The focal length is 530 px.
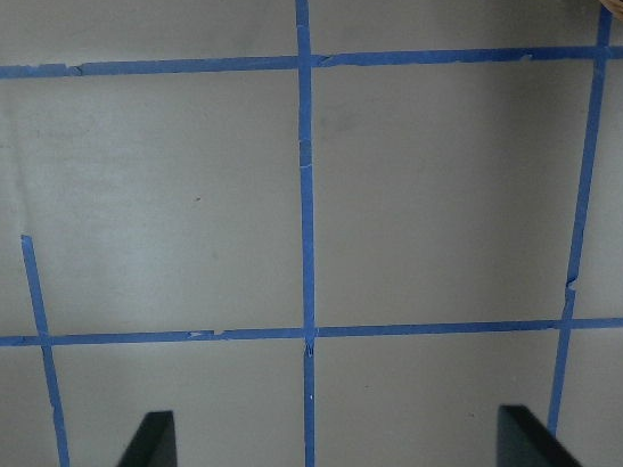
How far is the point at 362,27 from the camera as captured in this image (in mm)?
412

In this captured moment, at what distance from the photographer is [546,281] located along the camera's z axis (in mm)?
482

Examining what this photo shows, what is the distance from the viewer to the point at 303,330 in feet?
1.600

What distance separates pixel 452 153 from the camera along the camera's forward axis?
1.457 ft

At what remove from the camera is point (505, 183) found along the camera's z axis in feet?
1.488

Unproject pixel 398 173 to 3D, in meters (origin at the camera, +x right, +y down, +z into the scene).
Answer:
(0.073, -0.050, 0.448)

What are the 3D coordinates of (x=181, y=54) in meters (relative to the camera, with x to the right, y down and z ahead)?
(-0.102, -0.141, 0.412)

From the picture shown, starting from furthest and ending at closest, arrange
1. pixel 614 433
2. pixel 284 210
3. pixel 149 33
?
pixel 614 433
pixel 284 210
pixel 149 33

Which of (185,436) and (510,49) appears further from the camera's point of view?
(185,436)

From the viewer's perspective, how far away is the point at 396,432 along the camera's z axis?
52.4 centimetres

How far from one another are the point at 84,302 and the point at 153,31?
0.797 feet

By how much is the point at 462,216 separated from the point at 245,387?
10.05 inches

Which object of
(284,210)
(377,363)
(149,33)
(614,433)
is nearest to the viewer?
(149,33)

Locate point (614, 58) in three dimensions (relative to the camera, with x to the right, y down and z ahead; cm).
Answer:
(24.0, -13.9, 42.6)

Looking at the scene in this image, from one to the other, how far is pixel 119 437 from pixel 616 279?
19.33 inches

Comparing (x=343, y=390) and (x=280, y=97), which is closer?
(x=280, y=97)

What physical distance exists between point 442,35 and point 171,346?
35.5 cm

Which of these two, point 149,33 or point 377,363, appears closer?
point 149,33

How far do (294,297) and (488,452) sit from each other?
0.257 m

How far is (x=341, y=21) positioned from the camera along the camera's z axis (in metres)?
0.410

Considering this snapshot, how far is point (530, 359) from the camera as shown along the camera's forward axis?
19.90 inches

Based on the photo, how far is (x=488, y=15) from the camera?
413mm

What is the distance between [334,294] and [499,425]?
33.3 cm
